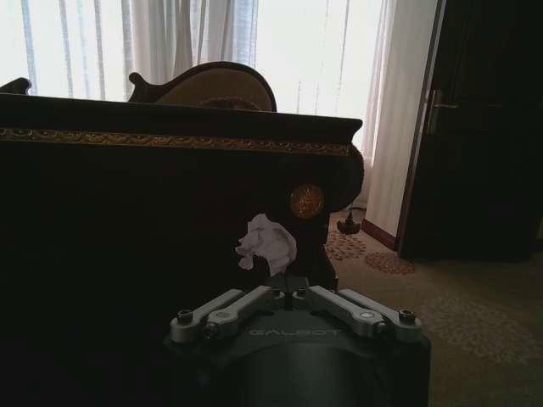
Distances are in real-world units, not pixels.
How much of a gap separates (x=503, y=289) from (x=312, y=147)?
6.051ft

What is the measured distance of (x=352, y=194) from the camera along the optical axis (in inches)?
50.96

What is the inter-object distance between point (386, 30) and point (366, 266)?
1957 mm

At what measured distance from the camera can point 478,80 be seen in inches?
69.47

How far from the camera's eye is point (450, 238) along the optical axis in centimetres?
200.6

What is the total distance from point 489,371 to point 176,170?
1.30m

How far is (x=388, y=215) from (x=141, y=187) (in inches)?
81.12

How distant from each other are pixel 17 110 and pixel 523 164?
91.91 inches

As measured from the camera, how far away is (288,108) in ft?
8.58

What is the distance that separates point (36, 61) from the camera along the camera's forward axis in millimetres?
2148

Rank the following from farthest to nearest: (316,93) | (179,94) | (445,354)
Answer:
(316,93) > (179,94) > (445,354)

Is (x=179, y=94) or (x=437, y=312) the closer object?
(x=437, y=312)

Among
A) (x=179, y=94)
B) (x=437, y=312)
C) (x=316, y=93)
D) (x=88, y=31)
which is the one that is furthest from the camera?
(x=316, y=93)

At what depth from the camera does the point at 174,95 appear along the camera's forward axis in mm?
1828

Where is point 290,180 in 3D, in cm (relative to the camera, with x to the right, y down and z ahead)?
(2.5, -2.9, 38.1)

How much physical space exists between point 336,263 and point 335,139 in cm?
160.8

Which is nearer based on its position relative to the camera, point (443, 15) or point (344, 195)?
point (344, 195)

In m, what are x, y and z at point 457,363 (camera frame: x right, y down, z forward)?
(0.662, 0.554, 1.155)

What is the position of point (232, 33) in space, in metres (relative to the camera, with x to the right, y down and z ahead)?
(-0.265, -1.263, 2.414)

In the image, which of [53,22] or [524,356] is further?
[53,22]

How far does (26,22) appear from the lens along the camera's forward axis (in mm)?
2083

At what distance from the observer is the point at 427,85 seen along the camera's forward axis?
1801 millimetres

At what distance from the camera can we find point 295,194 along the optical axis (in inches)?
15.26
